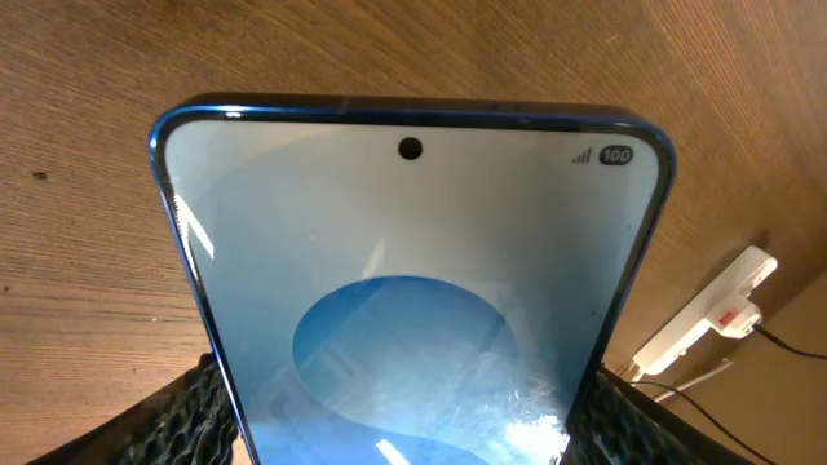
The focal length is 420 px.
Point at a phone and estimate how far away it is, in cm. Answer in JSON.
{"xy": [415, 233], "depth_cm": 6.7}
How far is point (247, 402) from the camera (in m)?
0.086
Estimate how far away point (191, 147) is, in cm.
6.0
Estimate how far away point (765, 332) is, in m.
0.783
